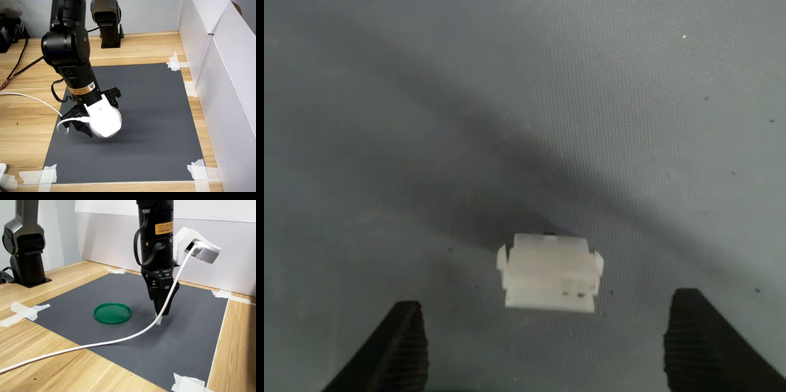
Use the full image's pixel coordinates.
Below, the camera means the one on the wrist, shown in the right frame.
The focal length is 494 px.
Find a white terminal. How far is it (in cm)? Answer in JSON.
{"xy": [550, 273], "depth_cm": 12.9}
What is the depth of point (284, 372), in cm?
17.1
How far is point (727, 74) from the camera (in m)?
0.133
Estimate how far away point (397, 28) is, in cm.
13.2
